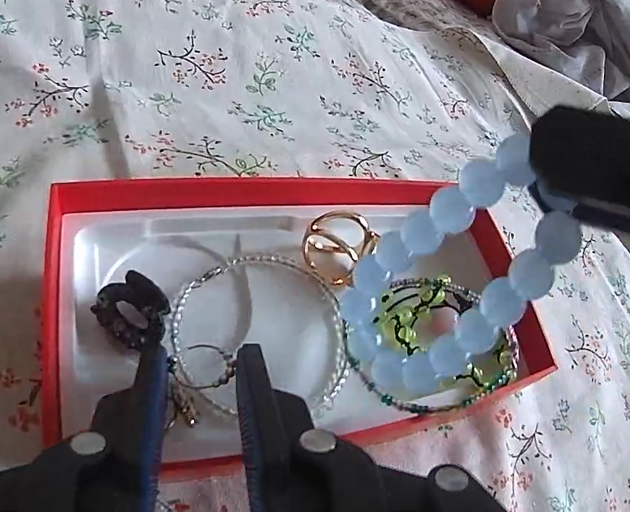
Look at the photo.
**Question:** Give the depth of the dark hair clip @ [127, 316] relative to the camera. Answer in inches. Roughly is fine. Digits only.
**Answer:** 5

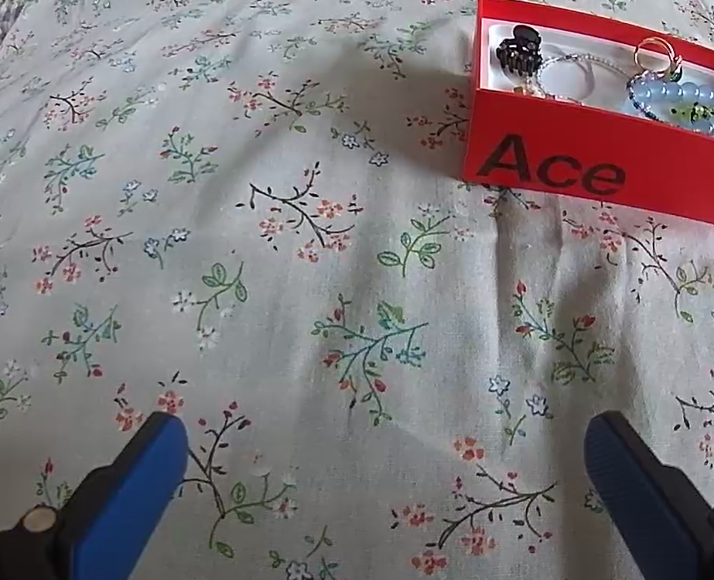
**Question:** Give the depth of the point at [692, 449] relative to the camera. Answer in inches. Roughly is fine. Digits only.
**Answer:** 6

